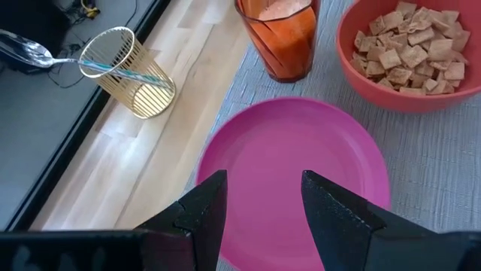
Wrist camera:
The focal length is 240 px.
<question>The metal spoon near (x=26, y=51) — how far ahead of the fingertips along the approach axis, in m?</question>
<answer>0.184</answer>
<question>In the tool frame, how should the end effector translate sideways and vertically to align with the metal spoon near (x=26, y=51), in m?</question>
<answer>0.248 to the left; 0.054 up</answer>
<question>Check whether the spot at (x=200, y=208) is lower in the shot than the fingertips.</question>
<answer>yes</answer>
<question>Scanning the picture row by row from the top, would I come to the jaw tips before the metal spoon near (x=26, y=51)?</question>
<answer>no</answer>
